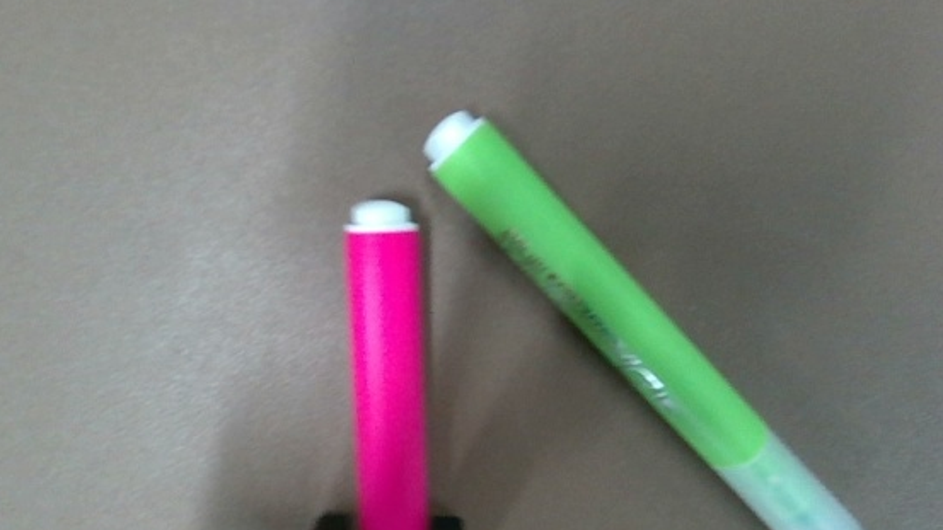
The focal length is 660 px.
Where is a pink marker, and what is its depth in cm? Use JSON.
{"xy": [389, 385], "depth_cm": 13.5}
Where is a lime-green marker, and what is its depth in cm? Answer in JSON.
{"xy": [630, 343], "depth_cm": 13.8}
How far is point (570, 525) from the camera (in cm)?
15.3
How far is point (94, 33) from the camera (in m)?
0.139
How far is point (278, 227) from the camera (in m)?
0.144
